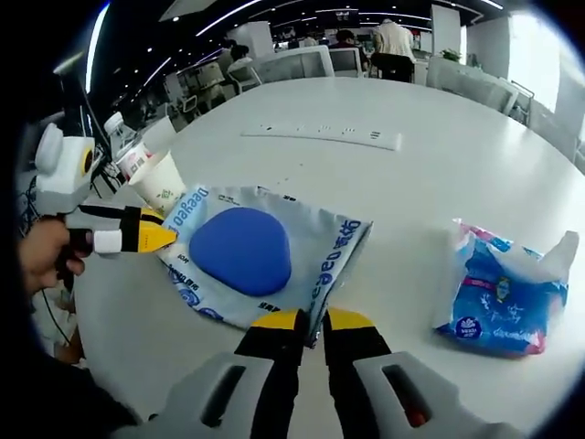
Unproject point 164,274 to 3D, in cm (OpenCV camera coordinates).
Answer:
(-17.0, 6.1, 17.8)

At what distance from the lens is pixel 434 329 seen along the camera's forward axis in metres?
0.108

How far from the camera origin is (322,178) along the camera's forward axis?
22.9 centimetres

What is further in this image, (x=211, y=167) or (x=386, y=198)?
(x=211, y=167)

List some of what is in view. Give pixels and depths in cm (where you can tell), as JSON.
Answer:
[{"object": "round blue lid", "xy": [239, 249], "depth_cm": 16.7}, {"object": "blue-and-pink tissue pack", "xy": [503, 293]}, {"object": "cup", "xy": [163, 187], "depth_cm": 18.6}]

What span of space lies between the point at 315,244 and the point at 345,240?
0.085ft

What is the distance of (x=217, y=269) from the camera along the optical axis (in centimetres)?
15.8

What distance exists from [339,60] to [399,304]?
217.9cm

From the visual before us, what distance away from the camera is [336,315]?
0.099m

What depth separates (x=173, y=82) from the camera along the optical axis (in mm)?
3132

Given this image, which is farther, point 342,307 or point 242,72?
point 242,72

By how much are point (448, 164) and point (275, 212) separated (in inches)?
9.65

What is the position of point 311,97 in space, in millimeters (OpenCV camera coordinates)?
(8, -365, 477)

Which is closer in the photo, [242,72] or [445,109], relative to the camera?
[445,109]

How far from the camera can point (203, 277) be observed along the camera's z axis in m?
0.158

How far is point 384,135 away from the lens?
277mm

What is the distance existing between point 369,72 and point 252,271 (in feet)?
7.327

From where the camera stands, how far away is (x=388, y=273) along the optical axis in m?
0.145
